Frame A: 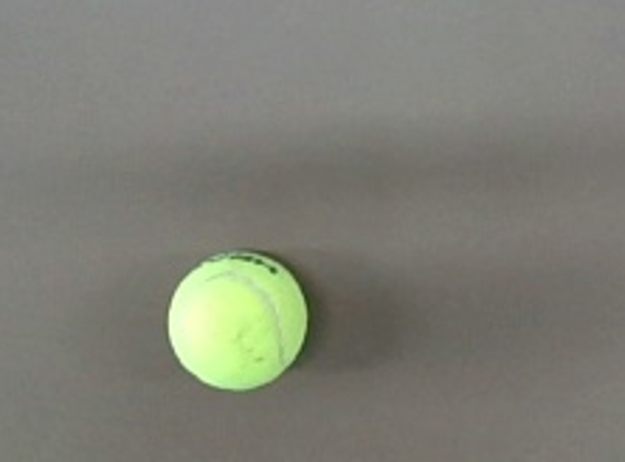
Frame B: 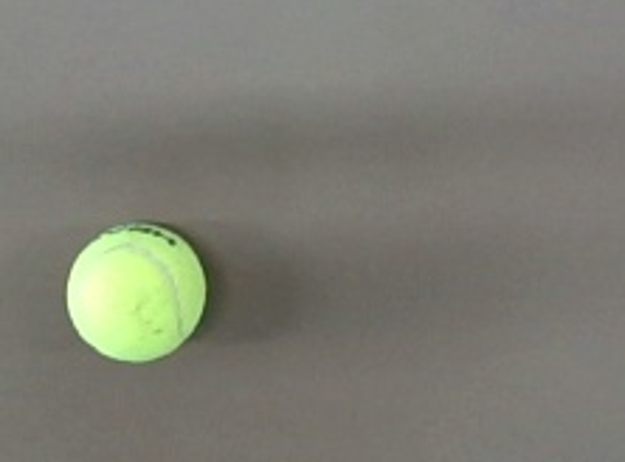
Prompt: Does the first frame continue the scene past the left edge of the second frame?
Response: yes

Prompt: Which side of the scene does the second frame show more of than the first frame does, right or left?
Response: right

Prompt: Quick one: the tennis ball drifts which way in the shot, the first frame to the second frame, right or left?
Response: left

